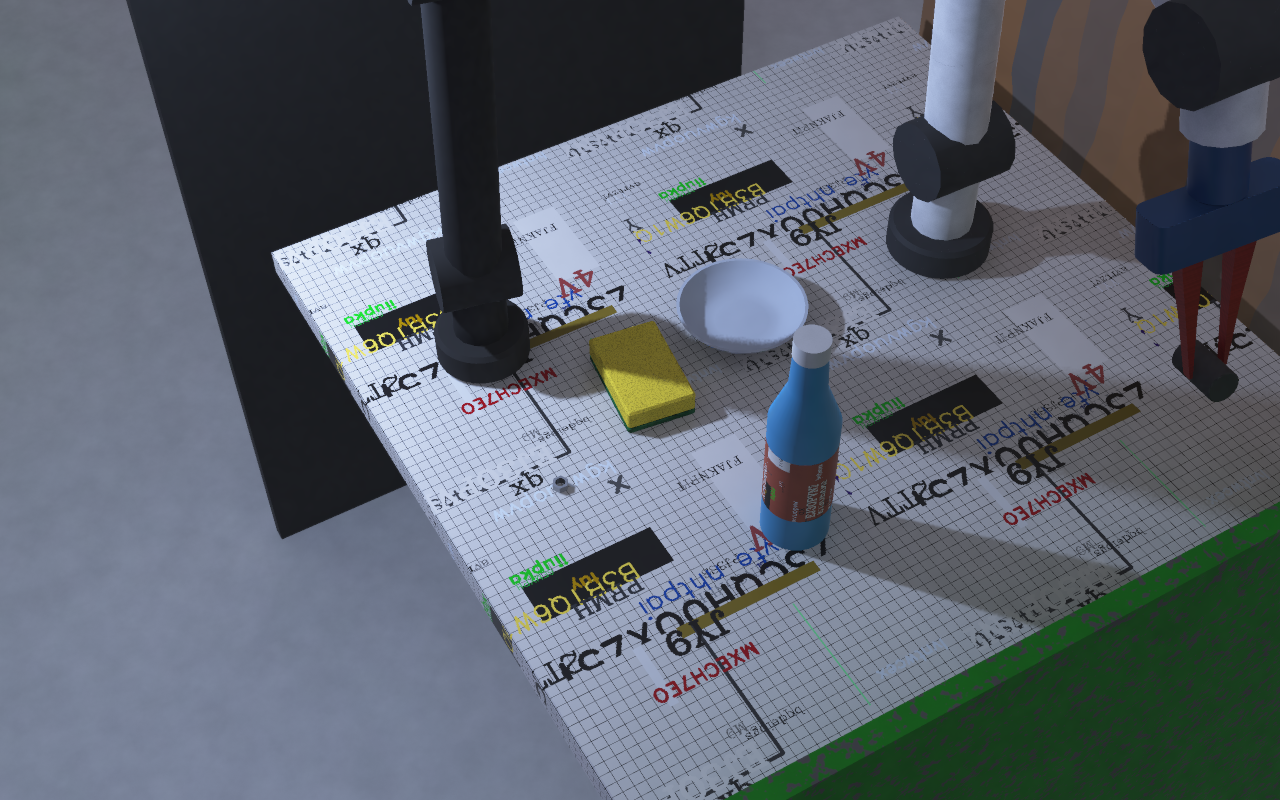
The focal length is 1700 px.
Input: how far is it pixel (449,357) to the sponge near (642,376)
Answer in cm. Answer in a sentence.
Output: Taking depth into account, pixel (449,357) and the sponge near (642,376) are 18 cm apart.
Input: How far into the scene is the bowl near (742,305), counting from the camera in cm? Answer in a sentence.
Output: From the lens, the bowl near (742,305) is about 163 cm away.
Input: From this vantage point, how far off is the bottle near (802,447) in cm? Answer in a sentence.
Output: By my estimate, the bottle near (802,447) is 134 cm from the camera.
Input: From this vantage point, how far off is the cylinder near (1209,373) in cm? Answer in a sentence.
Output: Relative to the camera, the cylinder near (1209,373) sits at a depth of 135 cm.
